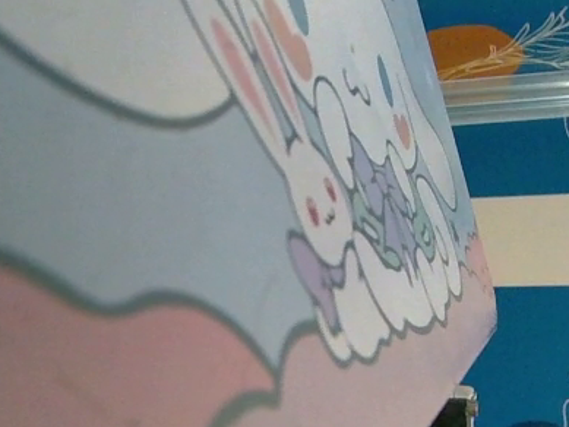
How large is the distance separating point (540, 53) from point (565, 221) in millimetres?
196

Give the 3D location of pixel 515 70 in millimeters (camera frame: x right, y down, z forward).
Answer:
(269, -166, 724)

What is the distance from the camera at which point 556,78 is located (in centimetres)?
73.1

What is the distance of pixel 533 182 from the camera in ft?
2.419

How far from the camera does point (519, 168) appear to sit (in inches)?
29.30

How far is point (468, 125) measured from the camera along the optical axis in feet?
2.499

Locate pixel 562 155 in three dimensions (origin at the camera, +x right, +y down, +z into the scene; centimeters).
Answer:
(33.3, -6.8, 74.3)

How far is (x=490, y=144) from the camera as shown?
0.757 metres

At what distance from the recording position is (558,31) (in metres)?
0.658

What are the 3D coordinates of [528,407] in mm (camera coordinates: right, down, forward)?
(272, 218, 660)

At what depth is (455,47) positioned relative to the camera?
678 mm

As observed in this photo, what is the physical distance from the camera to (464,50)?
68.4 cm

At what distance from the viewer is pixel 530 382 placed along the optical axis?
66.8 cm
